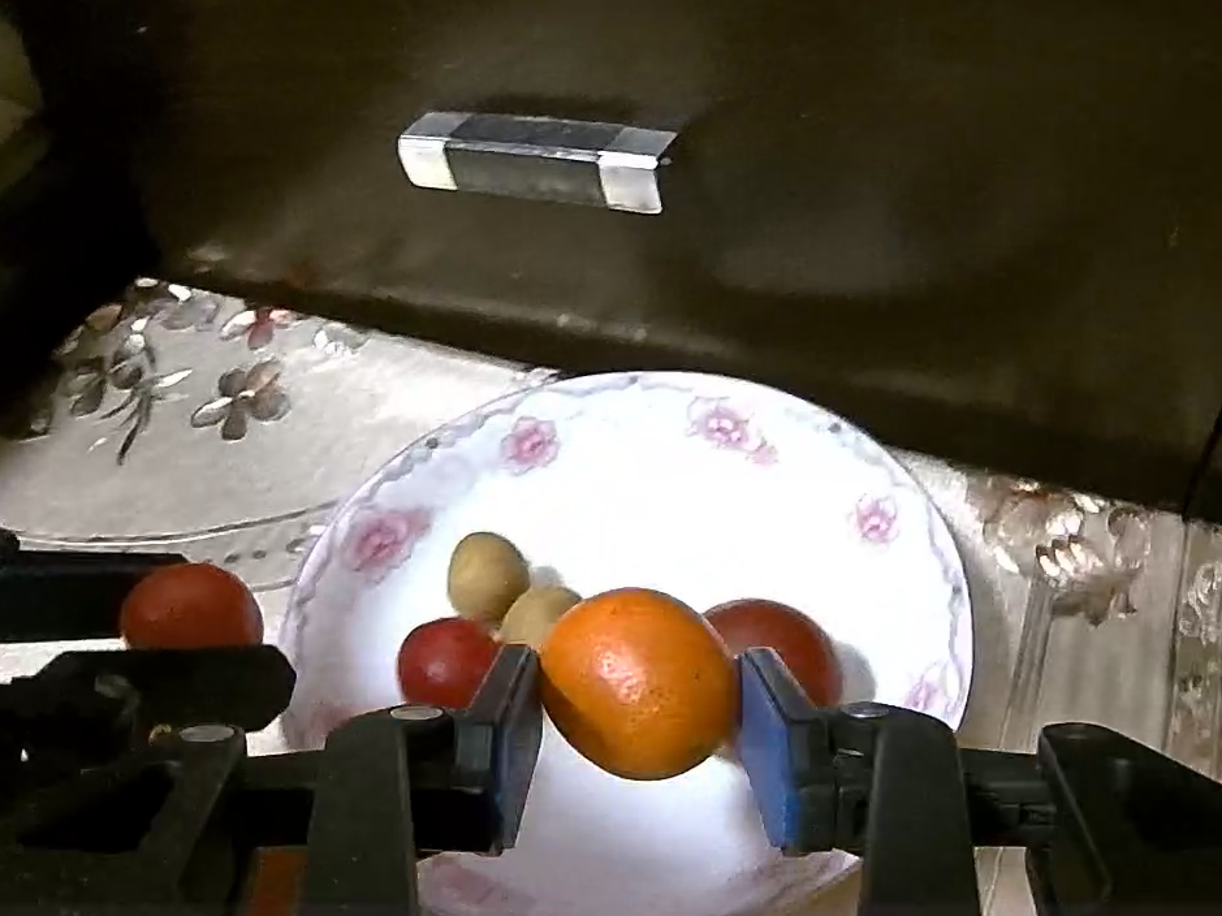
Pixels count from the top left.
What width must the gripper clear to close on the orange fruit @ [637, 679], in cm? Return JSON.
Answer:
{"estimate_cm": 2.5}
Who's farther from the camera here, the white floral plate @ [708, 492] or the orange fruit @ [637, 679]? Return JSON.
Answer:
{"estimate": "white floral plate"}
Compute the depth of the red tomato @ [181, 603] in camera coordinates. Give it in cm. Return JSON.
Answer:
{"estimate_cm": 16.6}
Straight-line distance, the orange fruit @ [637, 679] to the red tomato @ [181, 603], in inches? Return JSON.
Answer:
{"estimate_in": 3.7}
